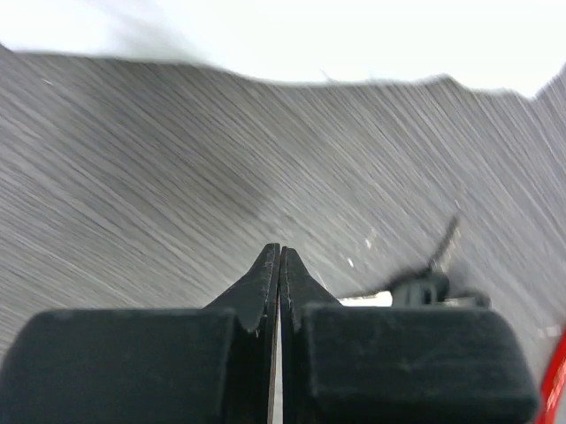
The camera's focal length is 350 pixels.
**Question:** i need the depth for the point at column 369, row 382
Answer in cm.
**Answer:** approx. 3.1 centimeters

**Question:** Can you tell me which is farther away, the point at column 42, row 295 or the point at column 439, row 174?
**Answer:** the point at column 439, row 174

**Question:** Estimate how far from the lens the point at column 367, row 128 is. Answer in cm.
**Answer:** approx. 17.4 centimeters

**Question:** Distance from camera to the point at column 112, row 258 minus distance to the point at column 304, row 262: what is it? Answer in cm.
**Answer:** approx. -2.7 centimeters

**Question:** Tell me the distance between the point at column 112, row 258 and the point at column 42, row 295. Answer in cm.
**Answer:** approx. 3.6 centimeters

